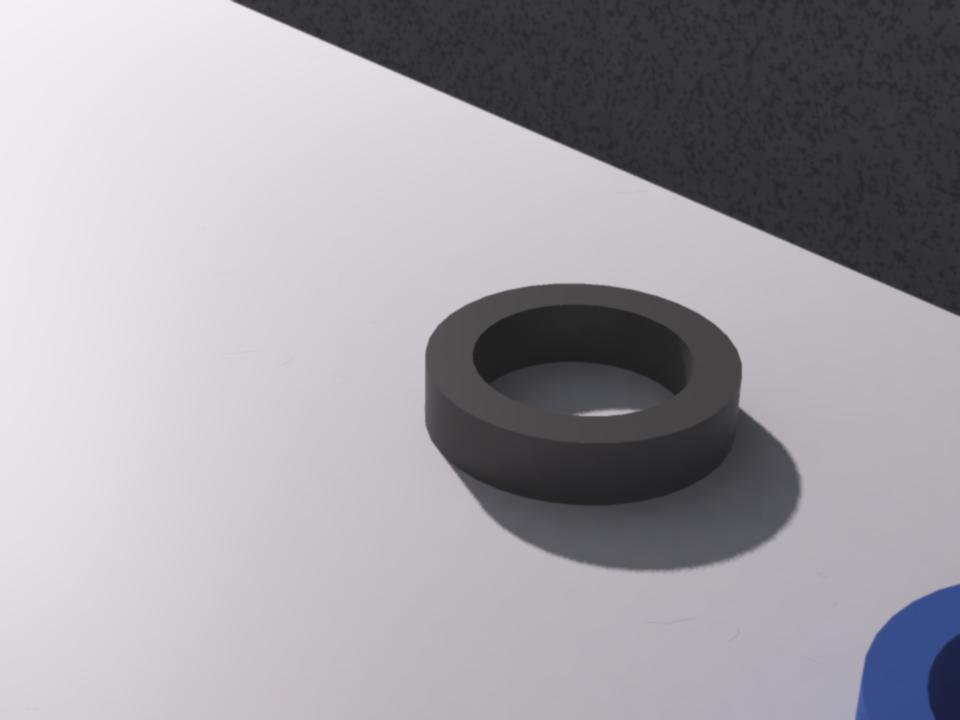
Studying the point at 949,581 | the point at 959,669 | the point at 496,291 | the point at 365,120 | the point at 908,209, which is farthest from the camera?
the point at 908,209

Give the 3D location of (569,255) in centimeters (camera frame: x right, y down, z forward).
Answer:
(3.6, -4.2, 76.1)

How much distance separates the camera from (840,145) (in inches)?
41.79

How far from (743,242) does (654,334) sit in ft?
0.404

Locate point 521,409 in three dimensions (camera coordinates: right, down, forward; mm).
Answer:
(14, 16, 612)

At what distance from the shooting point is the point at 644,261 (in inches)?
29.84

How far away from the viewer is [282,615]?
0.554 meters

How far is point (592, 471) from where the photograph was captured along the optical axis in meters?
0.601

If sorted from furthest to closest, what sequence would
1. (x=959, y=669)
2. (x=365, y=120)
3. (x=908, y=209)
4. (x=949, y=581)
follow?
(x=908, y=209) > (x=365, y=120) > (x=949, y=581) > (x=959, y=669)

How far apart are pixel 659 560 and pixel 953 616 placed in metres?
0.121

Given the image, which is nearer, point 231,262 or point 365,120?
point 231,262

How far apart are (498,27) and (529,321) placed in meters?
0.602

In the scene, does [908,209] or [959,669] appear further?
[908,209]

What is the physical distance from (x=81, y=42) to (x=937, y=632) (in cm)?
62.0

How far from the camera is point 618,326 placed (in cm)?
67.6

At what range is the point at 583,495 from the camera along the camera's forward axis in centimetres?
60.5

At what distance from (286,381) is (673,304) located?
5.58 inches

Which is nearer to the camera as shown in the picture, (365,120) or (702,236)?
(702,236)

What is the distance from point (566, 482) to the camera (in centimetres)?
60.3

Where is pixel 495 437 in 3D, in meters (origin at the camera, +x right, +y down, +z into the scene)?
(0.005, 0.025, 0.605)

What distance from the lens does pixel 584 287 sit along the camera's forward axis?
27.01 inches

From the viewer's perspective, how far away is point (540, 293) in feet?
2.235

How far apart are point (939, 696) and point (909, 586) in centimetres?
9.5
